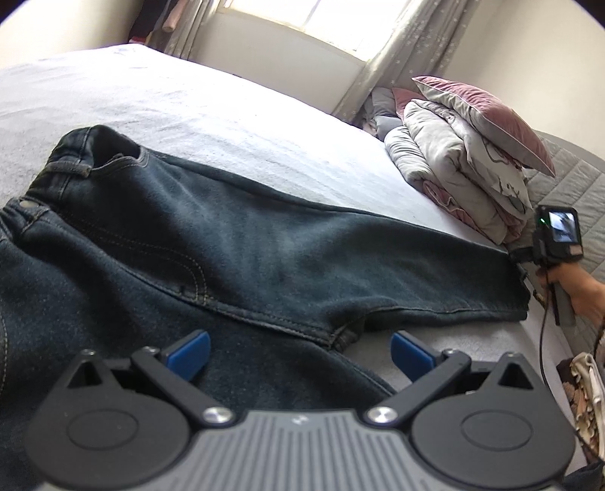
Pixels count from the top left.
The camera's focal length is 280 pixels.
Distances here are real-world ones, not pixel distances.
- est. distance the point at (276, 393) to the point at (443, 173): 0.859 meters.
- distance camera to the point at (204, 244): 0.192 meters.
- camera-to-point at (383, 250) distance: 0.338 meters.
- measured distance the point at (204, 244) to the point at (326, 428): 0.164 meters.
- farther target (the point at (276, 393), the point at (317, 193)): The point at (317, 193).
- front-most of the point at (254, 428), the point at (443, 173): The point at (254, 428).
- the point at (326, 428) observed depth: 0.054 meters.
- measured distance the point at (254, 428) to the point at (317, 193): 0.389 meters.
